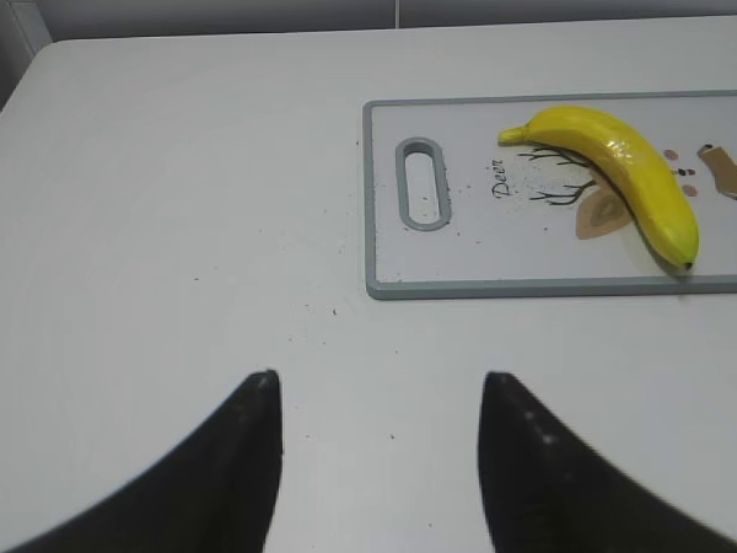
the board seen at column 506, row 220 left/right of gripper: Right
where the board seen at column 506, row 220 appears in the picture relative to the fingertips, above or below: Above
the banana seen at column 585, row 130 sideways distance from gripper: Right: 16.8 cm
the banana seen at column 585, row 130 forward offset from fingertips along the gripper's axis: 38.8 cm
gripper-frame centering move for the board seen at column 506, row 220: Right: 10.0 cm, then down: 6.2 cm
